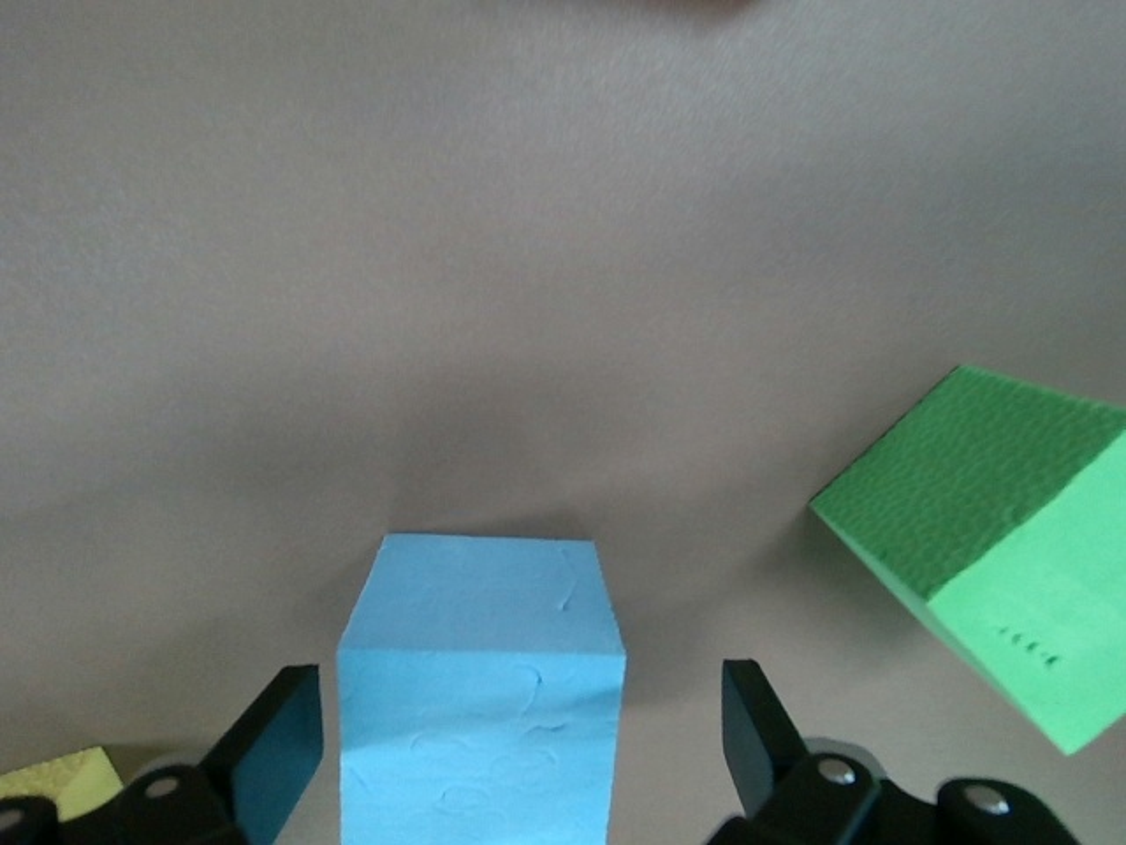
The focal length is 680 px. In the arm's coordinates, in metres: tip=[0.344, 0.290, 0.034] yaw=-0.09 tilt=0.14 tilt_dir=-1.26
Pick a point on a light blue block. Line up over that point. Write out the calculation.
Light blue block: at (479, 687)
Spot straight below the gripper: (522, 673)
Error right in the picture ~ -0.009 m
Error up in the picture ~ 0.010 m, after correcting for the viewing angle (in raw pixels, the point is below the landing spot)
Picture right, in the arm's axes = (cos(yaw), sin(yaw)) = (cos(-0.09), sin(-0.09)) = (0.996, -0.090)
Picture up, in the arm's axes = (-sin(yaw), cos(yaw)) = (0.090, 0.996)
Move = error right * picture right + error up * picture up = -0.009 * (0.996, -0.090) + 0.010 * (0.090, 0.996) = (-0.008, 0.011) m
Target = tip + move = (0.344, 0.290) + (-0.008, 0.011) = (0.336, 0.301) m
Length of the move = sqrt((-0.008)**2 + 0.011**2) = 0.014 m
Lined up before moving (within 0.02 m)? 0.014 < 0.02, so yes
